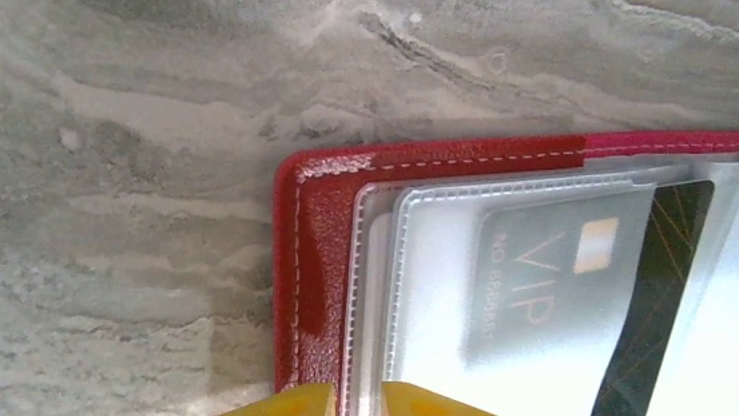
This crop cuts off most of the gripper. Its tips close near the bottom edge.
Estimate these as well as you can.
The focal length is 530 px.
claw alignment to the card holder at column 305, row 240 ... left: 0.9 cm / up: 3.0 cm
